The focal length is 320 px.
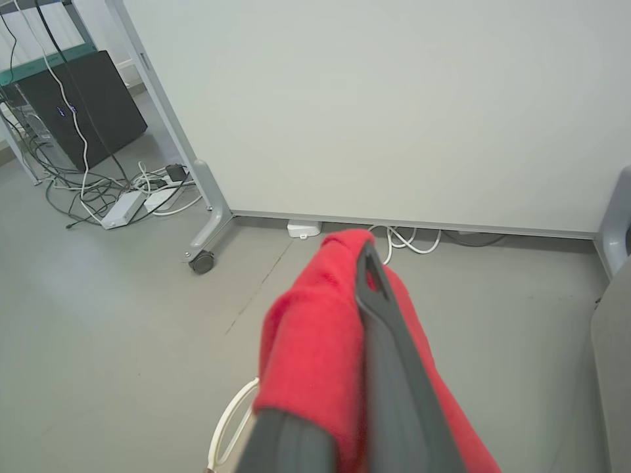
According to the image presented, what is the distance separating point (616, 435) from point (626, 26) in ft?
1.736

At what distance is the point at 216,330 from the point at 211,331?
0.012 m

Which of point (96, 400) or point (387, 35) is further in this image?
point (96, 400)

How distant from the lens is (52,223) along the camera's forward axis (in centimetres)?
136.1

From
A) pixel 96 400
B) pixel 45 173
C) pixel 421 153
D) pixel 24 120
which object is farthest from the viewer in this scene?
pixel 45 173

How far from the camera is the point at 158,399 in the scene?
2.145 ft

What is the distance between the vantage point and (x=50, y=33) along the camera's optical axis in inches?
51.79

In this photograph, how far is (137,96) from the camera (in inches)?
94.36

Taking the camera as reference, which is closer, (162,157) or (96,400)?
(96,400)

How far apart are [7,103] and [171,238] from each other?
1.133 meters

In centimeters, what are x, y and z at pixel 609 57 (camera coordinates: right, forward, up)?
(43.1, 40.5, 26.6)

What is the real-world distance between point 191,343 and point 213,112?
52.3cm

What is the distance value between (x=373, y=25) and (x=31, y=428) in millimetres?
996

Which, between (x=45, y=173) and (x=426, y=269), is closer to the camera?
(x=426, y=269)

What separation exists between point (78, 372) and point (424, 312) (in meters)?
0.767

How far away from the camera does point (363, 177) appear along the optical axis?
71.9 cm

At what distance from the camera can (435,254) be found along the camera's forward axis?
0.754 metres

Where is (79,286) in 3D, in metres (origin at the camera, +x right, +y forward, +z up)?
(-0.679, 0.994, -0.146)

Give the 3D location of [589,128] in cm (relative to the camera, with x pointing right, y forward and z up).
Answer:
(45.8, 47.3, 18.2)

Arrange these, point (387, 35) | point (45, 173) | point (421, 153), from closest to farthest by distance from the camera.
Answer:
1. point (387, 35)
2. point (421, 153)
3. point (45, 173)

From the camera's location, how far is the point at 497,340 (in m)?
0.561

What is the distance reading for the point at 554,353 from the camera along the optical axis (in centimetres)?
51.3

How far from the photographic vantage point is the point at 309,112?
663mm
